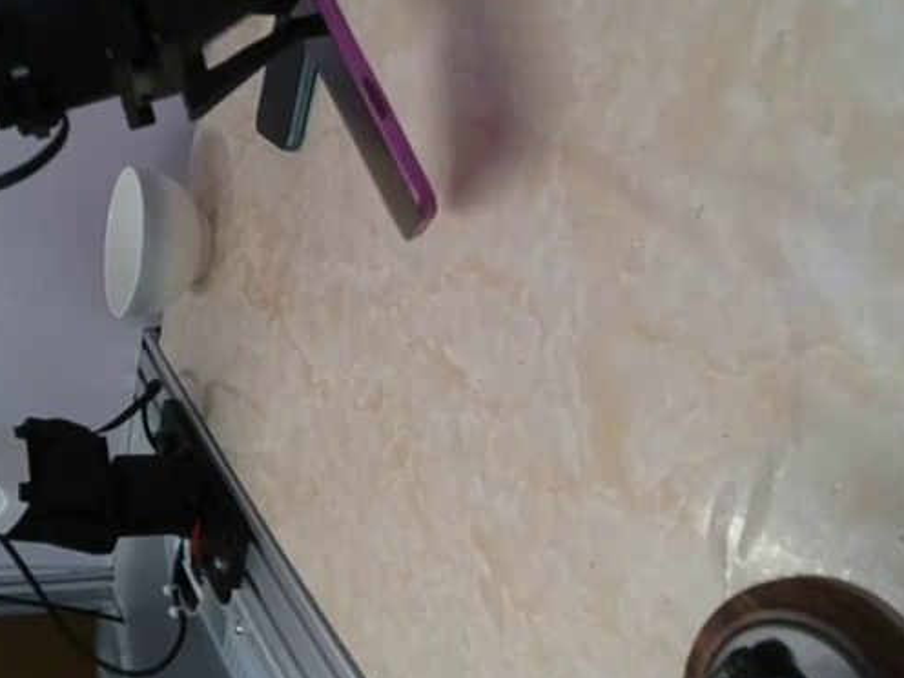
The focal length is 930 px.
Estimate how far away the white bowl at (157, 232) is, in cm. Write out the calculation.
Real span ≈ 10.7 cm
Edges: (156, 174), (156, 314)
Apparent span = 314 - 174 = 140 px
Distance = focal length · real span / apparent span = 930 · 10.7 / 140 = 71.1 cm
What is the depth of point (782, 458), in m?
0.27
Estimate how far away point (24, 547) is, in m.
0.89
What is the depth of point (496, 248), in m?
0.40
